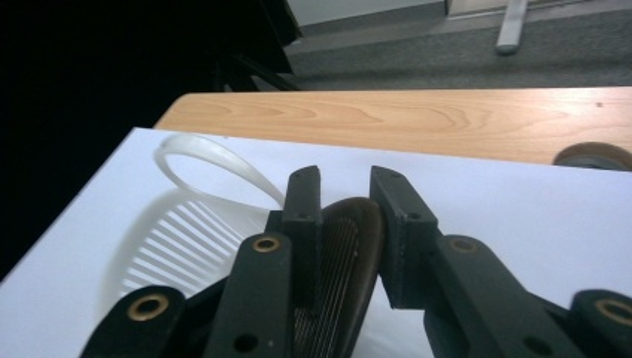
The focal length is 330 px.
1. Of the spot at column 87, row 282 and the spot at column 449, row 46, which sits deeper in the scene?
the spot at column 449, row 46
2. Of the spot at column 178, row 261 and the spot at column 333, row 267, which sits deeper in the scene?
the spot at column 178, row 261
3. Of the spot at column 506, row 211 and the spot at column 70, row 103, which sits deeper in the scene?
the spot at column 70, row 103
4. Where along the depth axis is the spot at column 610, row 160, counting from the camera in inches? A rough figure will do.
around 9 in
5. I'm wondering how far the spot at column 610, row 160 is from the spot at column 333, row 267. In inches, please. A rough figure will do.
around 10 in
